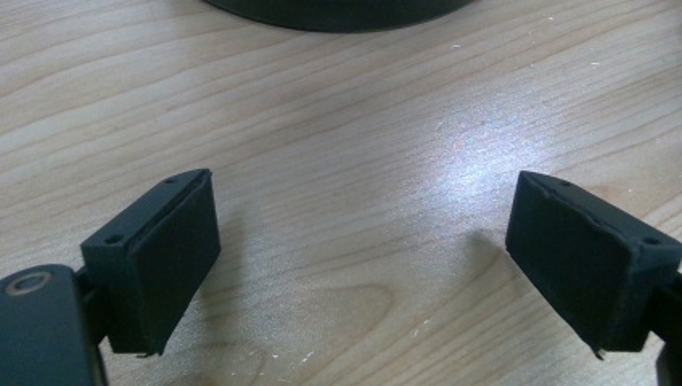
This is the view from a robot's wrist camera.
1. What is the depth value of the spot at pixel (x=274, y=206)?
11.0 centimeters
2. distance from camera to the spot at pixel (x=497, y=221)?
11.0 centimeters
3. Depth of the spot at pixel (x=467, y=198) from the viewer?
11.3 centimeters
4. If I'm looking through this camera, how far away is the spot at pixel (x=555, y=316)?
9.8 centimeters
